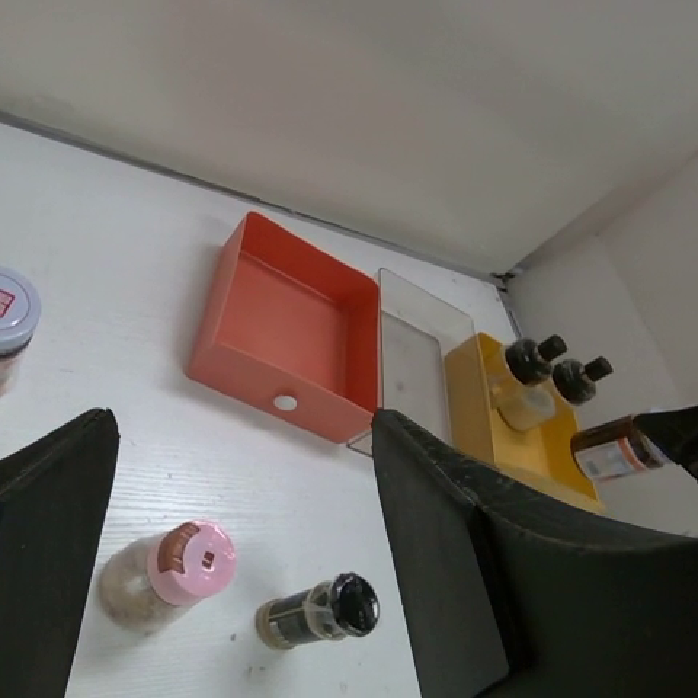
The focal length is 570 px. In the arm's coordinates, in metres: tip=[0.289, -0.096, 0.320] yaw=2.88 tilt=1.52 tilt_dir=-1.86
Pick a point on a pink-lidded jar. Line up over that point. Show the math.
Pink-lidded jar: at (167, 572)
Going straight down, the gripper lands at: (15, 623)
Offset right in the image ≈ 0.064 m
Offset up in the image ≈ 0.018 m
Image right, in the arm's axes = (cos(yaw), sin(yaw)) = (cos(2.88), sin(2.88)) = (-0.966, 0.259)
Image up, in the arm's axes = (-sin(yaw), cos(yaw)) = (-0.259, -0.966)
Move = offset right × image right + offset up × image up = 0.064 × (-0.966, 0.259) + 0.018 × (-0.259, -0.966) = (-0.066, -0.001) m
Goal = tip + move = (0.289, -0.096) + (-0.066, -0.001) = (0.223, -0.097) m
Distance to move = √((-0.066)² + (-0.001)²) = 0.066 m
Lined up before moving (within 0.02 m)? 0.066 ≥ 0.02, so no
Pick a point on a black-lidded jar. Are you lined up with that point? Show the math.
Black-lidded jar: at (317, 611)
Going straight down, the gripper lands at: (15, 623)
Offset right in the image ≈ 0.186 m
Offset up in the image ≈ 0.012 m
Image right, in the arm's axes = (cos(yaw), sin(yaw)) = (cos(2.88), sin(2.88)) = (-0.966, 0.259)
Image up, in the arm's axes = (-sin(yaw), cos(yaw)) = (-0.259, -0.966)
Move = offset right × image right + offset up × image up = 0.186 × (-0.966, 0.259) + 0.012 × (-0.259, -0.966) = (-0.183, 0.037) m
Goal = tip + move = (0.289, -0.096) + (-0.183, 0.037) = (0.106, -0.059) m
Distance to move = √((-0.183)² + 0.037²) = 0.187 m
Lined up (within 0.02 m)? 0.187 ≥ 0.02, so no
